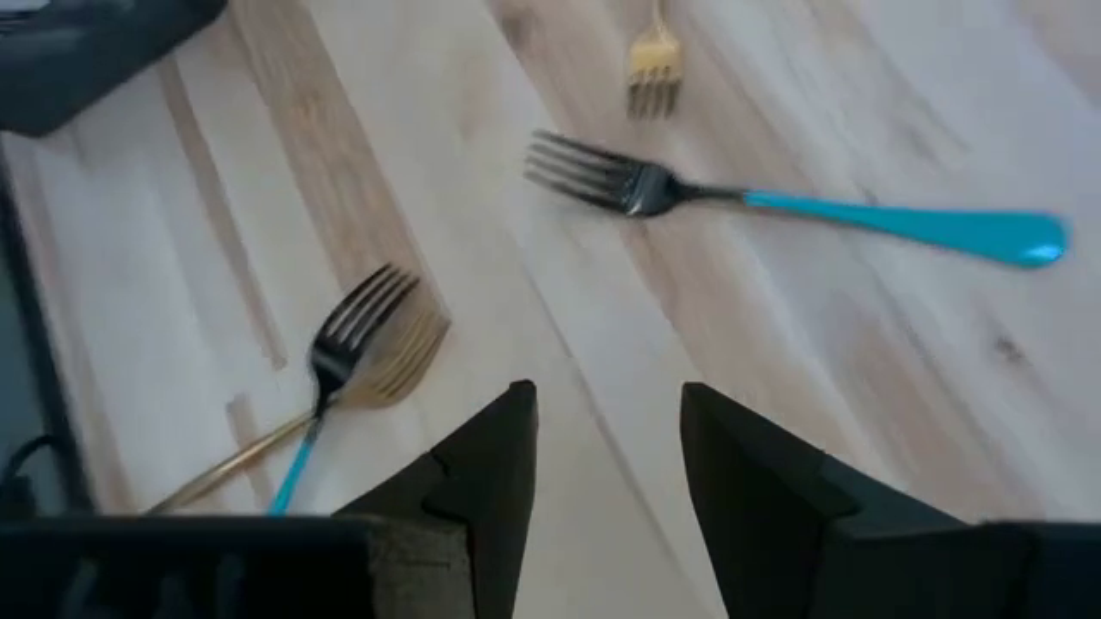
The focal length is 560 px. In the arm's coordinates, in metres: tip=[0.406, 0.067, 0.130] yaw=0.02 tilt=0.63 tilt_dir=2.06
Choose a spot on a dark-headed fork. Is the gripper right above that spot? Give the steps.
Dark-headed fork: pixel (365, 310)
Spot straight below the gripper: (685, 415)
Gap right in the image ≈ -0.140 m
Gap up in the image ≈ 0.047 m
Image right, in the arm's axes = (cos(yaw), sin(yaw)) = (cos(0.02), sin(0.02)) = (1.000, 0.020)
Image up, in the arm's axes = (-sin(yaw), cos(yaw)) = (-0.020, 1.000)
Move = gap right × image right + gap up × image up = -0.140 × (1.000, 0.020) + 0.047 × (-0.020, 1.000) = (-0.141, 0.044) m
New position = tip + move = (0.406, 0.067) + (-0.141, 0.044) = (0.265, 0.111) m
Distance to move = √((-0.141)² + 0.044²) = 0.148 m
Lined up (within 0.02 m)? 0.148 ≥ 0.02, so no
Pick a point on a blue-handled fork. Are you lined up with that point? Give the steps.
Blue-handled fork: pixel (628, 186)
Spot straight below the gripper: (685, 415)
Gap right in the image ≈ -0.020 m
Gap up in the image ≈ 0.099 m
Image right, in the arm's axes = (cos(yaw), sin(yaw)) = (cos(0.02), sin(0.02)) = (1.000, 0.020)
Image up, in the arm's axes = (-sin(yaw), cos(yaw)) = (-0.020, 1.000)
Move = gap right × image right + gap up × image up = -0.020 × (1.000, 0.020) + 0.099 × (-0.020, 1.000) = (-0.022, 0.099) m
New position = tip + move = (0.406, 0.067) + (-0.022, 0.099) = (0.384, 0.166) m
Distance to move = √((-0.022)² + 0.099²) = 0.101 m
Lined up (within 0.02 m)? 0.101 ≥ 0.02, so no
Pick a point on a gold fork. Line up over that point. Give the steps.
Gold fork: pixel (656, 76)
Spot straight below the gripper: (685, 415)
Gap right in the image ≈ -0.007 m
Gap up in the image ≈ 0.151 m
Image right, in the arm's axes = (cos(yaw), sin(yaw)) = (cos(0.02), sin(0.02)) = (1.000, 0.020)
Image up, in the arm's axes = (-sin(yaw), cos(yaw)) = (-0.020, 1.000)
Move = gap right × image right + gap up × image up = -0.007 × (1.000, 0.020) + 0.151 × (-0.020, 1.000) = (-0.010, 0.151) m
New position = tip + move = (0.406, 0.067) + (-0.010, 0.151) = (0.396, 0.218) m
Distance to move = √((-0.010)² + 0.151²) = 0.151 m
Lined up to begin with (within 0.02 m)? 0.151 ≥ 0.02, so no
